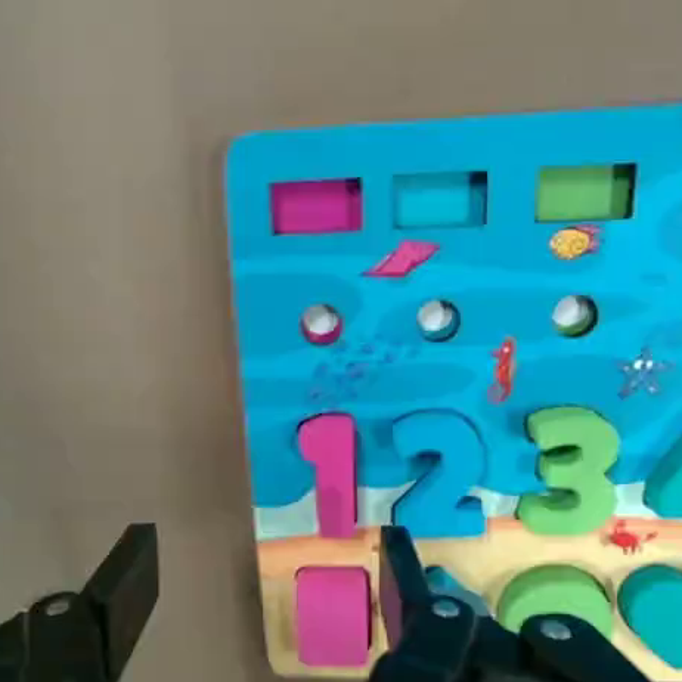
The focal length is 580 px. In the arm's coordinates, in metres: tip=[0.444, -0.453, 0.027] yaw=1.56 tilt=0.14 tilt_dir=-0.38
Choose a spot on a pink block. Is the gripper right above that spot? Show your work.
Pink block: pixel (332, 594)
Going straight down, the gripper lands at: (275, 524)
Gap right in the image ≈ 0.017 m
Gap up in the image ≈ -0.022 m
Image right, in the arm's axes = (cos(yaw), sin(yaw)) = (cos(1.56), sin(1.56)) = (0.011, 1.000)
Image up, in the arm's axes = (-sin(yaw), cos(yaw)) = (-1.000, 0.011)
Move = gap right × image right + gap up × image up = 0.017 × (0.011, 1.000) + (-0.022) × (-1.000, 0.011) = (0.022, 0.017) m
New position = tip + move = (0.444, -0.453) + (0.022, 0.017) = (0.466, -0.436) m
Length of the move = √(0.022² + 0.017²) = 0.028 m
Lined up (within 0.02 m)? 0.028 ≥ 0.02, so no
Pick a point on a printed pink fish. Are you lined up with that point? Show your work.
Printed pink fish: pixel (411, 254)
Going straight down, the gripper lands at: (275, 524)
Gap right in the image ≈ 0.036 m
Gap up in the image ≈ 0.077 m
Image right, in the arm's axes = (cos(yaw), sin(yaw)) = (cos(1.56), sin(1.56)) = (0.011, 1.000)
Image up, in the arm's axes = (-sin(yaw), cos(yaw)) = (-1.000, 0.011)
Move = gap right × image right + gap up × image up = 0.036 × (0.011, 1.000) + 0.077 × (-1.000, 0.011) = (-0.077, 0.037) m
New position = tip + move = (0.444, -0.453) + (-0.077, 0.037) = (0.367, -0.416) m
Length of the move = √((-0.077)² + 0.037²) = 0.085 m
Lined up (within 0.02 m)? 0.085 ≥ 0.02, so no
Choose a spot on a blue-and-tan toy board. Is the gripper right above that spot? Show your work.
Blue-and-tan toy board: pixel (502, 316)
Going straight down, the gripper lands at: (275, 524)
Gap right in the image ≈ 0.059 m
Gap up in the image ≈ 0.063 m
Image right, in the arm's axes = (cos(yaw), sin(yaw)) = (cos(1.56), sin(1.56)) = (0.011, 1.000)
Image up, in the arm's axes = (-sin(yaw), cos(yaw)) = (-1.000, 0.011)
Move = gap right × image right + gap up × image up = 0.059 × (0.011, 1.000) + 0.063 × (-1.000, 0.011) = (-0.062, 0.060) m
New position = tip + move = (0.444, -0.453) + (-0.062, 0.060) = (0.382, -0.393) m
Length of the move = √((-0.062)² + 0.060²) = 0.086 m
Lined up (within 0.02 m)? 0.086 ≥ 0.02, so no
